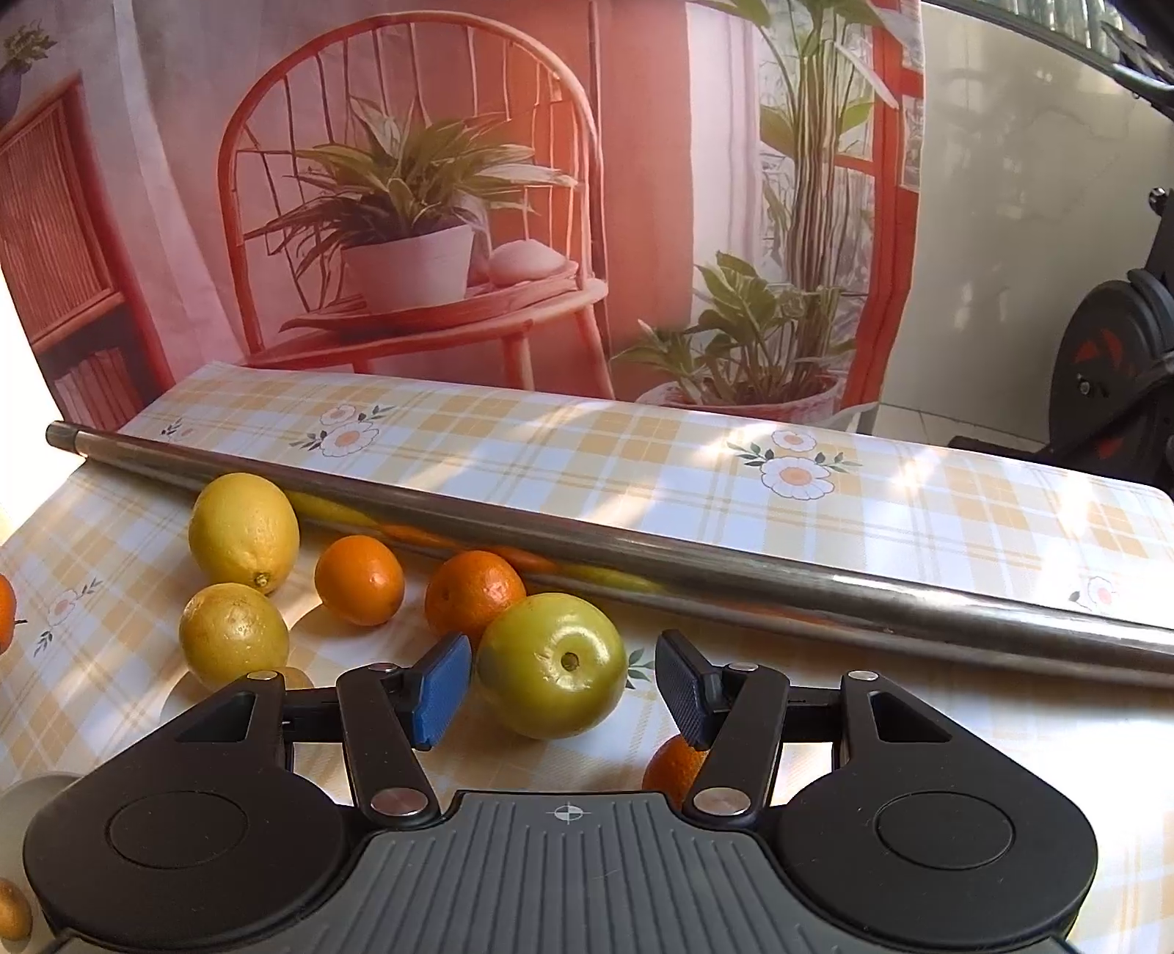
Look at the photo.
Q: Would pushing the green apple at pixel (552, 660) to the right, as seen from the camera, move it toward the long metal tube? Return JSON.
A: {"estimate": "yes"}
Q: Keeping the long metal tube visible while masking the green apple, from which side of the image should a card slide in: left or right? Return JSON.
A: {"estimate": "left"}
